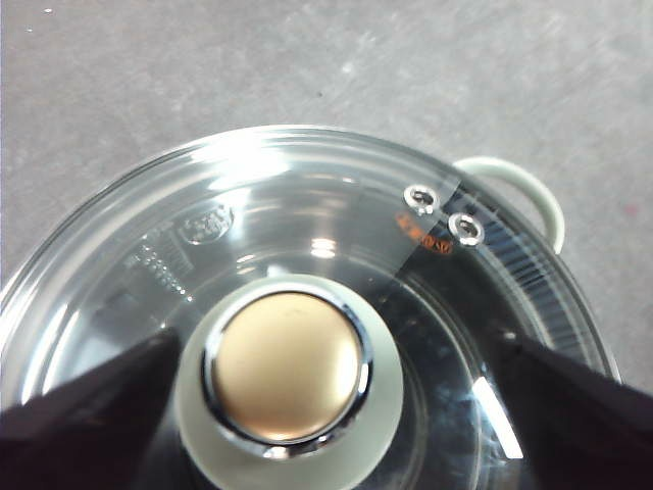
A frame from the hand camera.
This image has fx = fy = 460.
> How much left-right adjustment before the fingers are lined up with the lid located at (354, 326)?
0.6 centimeters right.
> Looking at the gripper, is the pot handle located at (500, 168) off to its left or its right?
Should be right.
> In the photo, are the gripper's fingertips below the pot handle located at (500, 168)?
Yes.
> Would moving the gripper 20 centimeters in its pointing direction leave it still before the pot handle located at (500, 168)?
No.
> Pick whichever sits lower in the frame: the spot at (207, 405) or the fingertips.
In the frame, the spot at (207, 405) appears lower than the fingertips.
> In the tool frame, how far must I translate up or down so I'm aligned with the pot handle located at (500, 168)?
Move the gripper 2.5 centimeters up.
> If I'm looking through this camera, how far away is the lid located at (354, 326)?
Its depth is about 12.9 centimeters.
